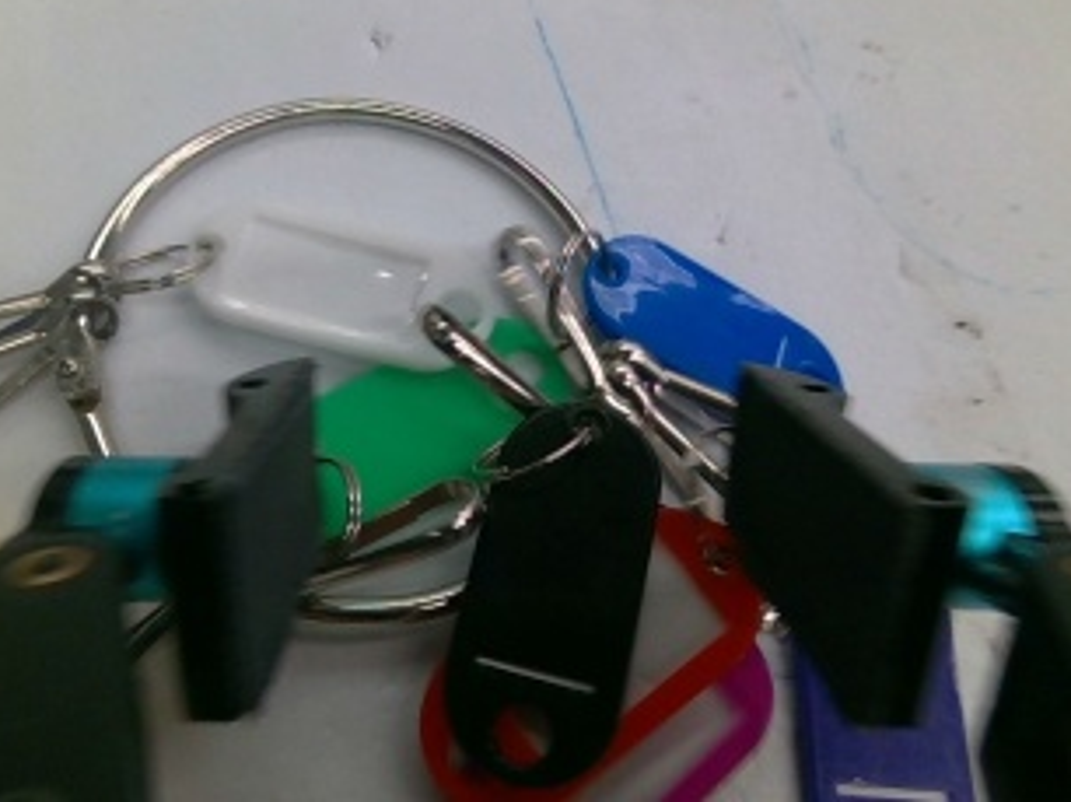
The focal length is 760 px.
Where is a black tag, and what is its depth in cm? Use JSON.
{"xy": [551, 576], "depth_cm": 9.4}
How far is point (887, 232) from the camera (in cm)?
14.3
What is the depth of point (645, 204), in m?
0.138
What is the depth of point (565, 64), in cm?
14.8
